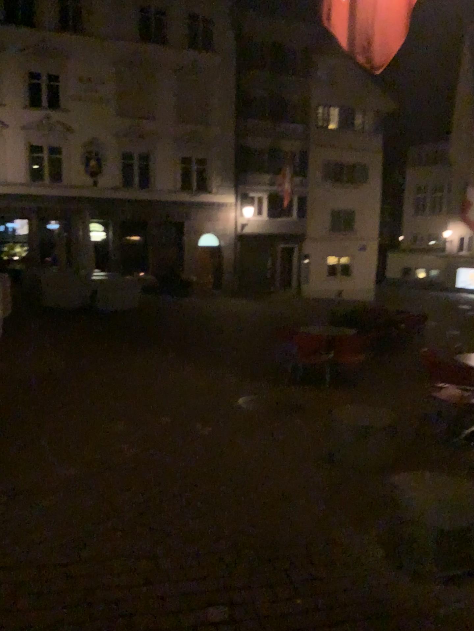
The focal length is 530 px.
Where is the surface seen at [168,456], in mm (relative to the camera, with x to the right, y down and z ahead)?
(-529, 1146, 4113)

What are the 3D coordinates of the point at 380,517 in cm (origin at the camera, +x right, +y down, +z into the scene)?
(89, 129, 327)

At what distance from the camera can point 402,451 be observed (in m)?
4.33

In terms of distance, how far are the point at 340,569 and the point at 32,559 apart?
5.11ft

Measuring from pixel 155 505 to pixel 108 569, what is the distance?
69 centimetres

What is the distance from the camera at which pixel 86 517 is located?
120 inches

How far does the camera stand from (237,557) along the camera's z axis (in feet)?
9.12

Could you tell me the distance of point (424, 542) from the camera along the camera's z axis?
270cm

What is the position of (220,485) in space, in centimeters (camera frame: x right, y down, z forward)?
(-11, 122, 364)

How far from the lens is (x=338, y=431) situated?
4.93 m

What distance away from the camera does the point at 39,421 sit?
4.63m

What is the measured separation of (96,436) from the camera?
14.5 ft

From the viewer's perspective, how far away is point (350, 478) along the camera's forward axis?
3.86 metres

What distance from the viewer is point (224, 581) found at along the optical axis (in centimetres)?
257
